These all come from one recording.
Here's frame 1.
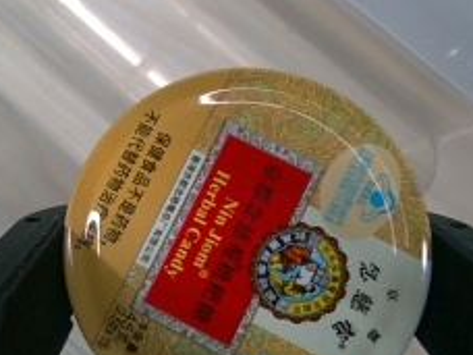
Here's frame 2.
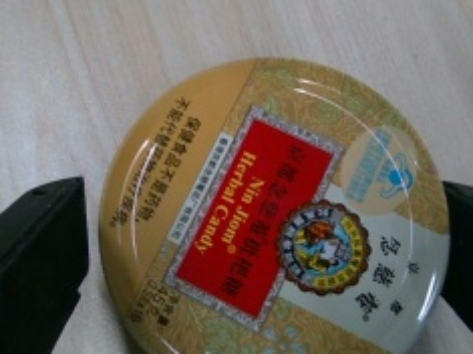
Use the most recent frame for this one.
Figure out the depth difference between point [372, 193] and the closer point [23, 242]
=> 0.9 in
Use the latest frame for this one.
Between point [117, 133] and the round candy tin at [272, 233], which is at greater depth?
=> point [117, 133]
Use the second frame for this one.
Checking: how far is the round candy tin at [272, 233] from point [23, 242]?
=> 1.8 in
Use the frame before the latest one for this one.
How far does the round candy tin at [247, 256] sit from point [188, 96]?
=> 1.3 in
